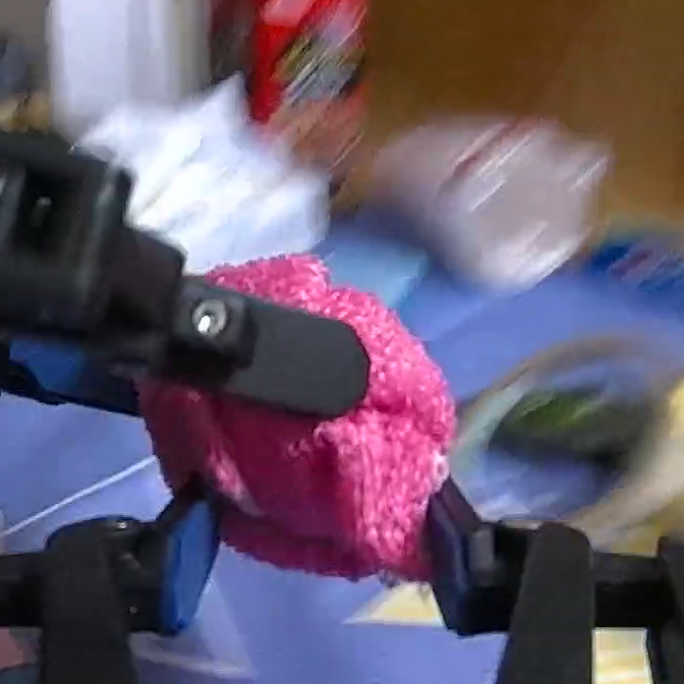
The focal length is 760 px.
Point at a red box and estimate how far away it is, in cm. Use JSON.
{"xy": [292, 8], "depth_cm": 47.3}
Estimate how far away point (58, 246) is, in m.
0.084
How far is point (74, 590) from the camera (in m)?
0.077
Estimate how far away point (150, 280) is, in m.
0.101
